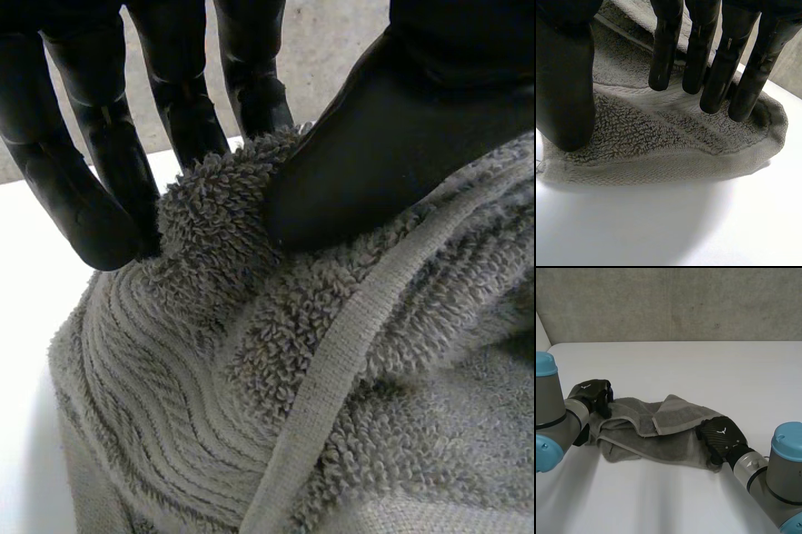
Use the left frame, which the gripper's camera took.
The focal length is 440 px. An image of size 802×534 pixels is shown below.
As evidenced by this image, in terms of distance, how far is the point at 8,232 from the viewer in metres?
0.407

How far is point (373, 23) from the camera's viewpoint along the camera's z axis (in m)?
0.652

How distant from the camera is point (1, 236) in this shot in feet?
1.309

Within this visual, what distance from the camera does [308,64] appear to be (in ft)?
2.115

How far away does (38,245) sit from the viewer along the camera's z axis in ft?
1.227

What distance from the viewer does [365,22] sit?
648mm

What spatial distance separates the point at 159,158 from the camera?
59.4cm
